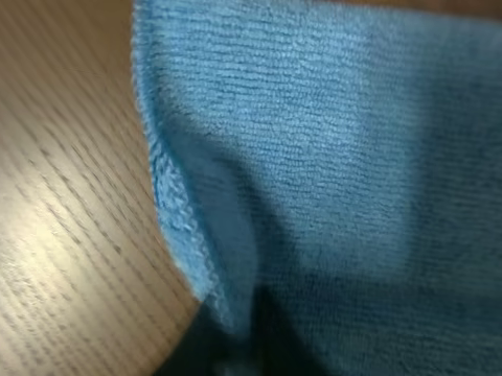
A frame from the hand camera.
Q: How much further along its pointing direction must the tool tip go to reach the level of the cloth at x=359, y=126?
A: Approx. 3.1 cm.
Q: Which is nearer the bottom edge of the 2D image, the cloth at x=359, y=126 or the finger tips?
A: The finger tips.
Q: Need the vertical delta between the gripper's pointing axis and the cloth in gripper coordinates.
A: 4.4 cm up.
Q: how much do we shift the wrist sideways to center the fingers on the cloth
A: 3.8 cm to the right.
